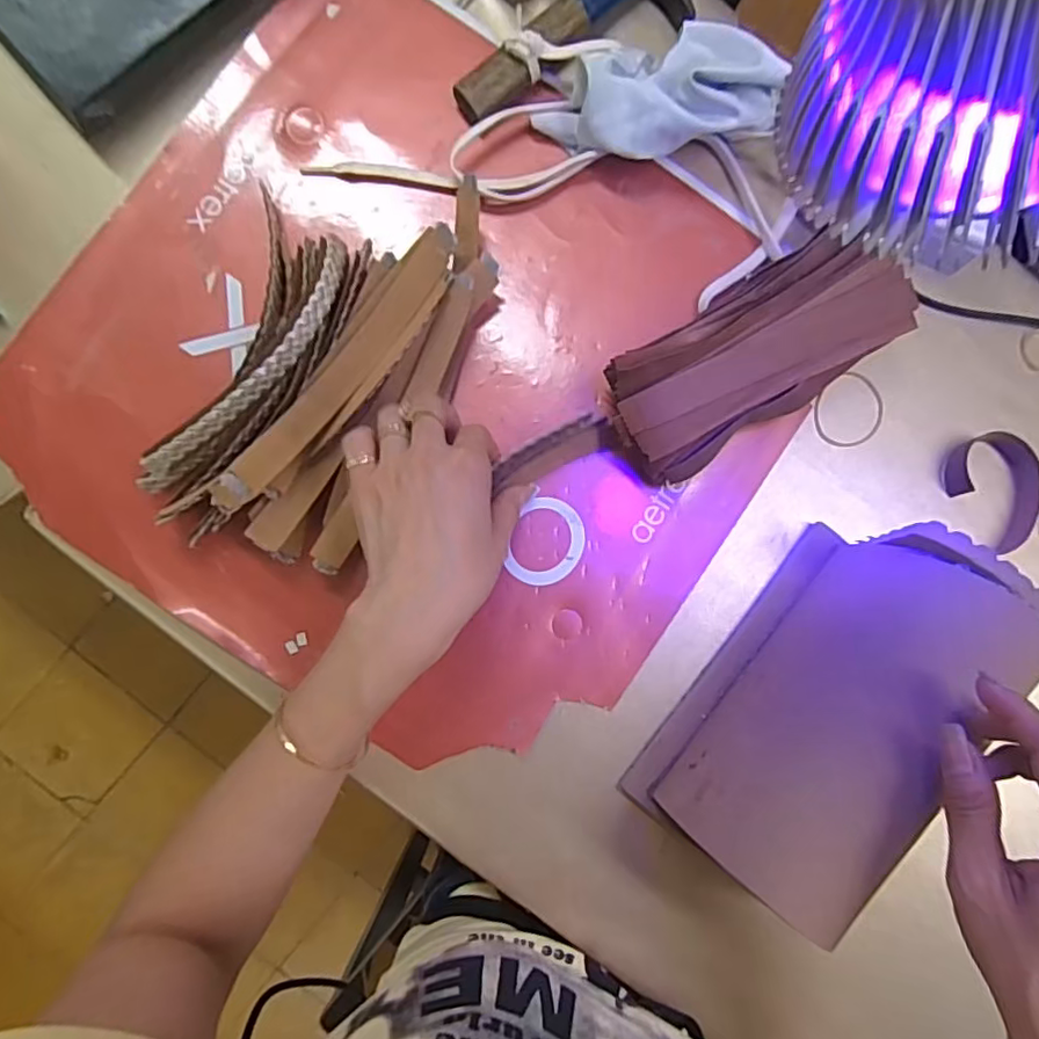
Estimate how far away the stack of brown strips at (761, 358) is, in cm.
39.7
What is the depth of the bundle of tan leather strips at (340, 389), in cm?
37.8
